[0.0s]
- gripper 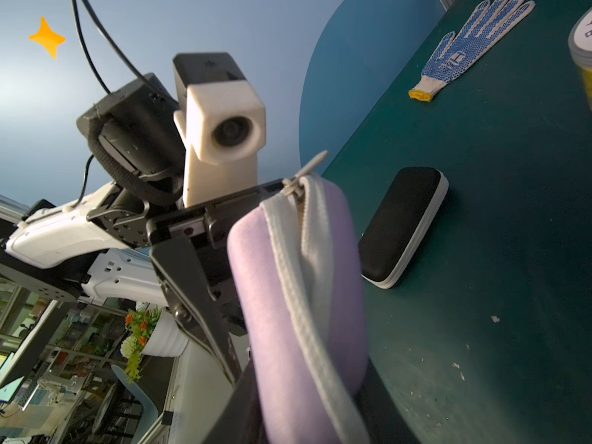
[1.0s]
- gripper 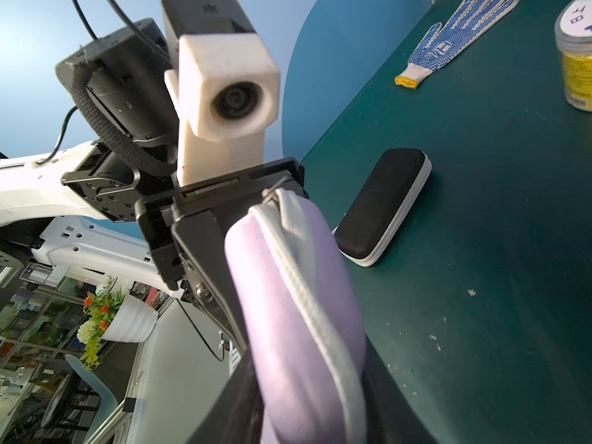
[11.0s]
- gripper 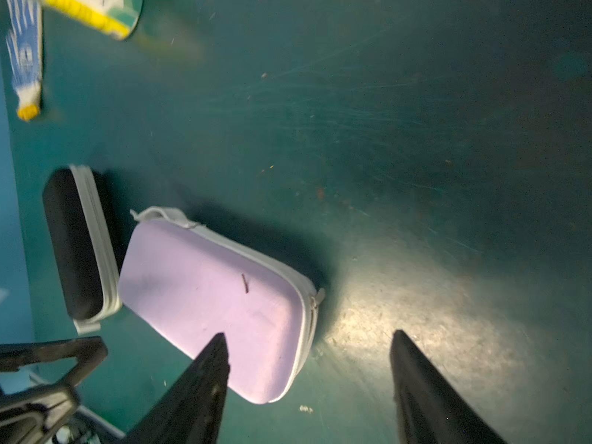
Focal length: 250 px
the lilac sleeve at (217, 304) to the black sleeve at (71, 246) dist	24.2 cm
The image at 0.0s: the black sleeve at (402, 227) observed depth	34.2 cm
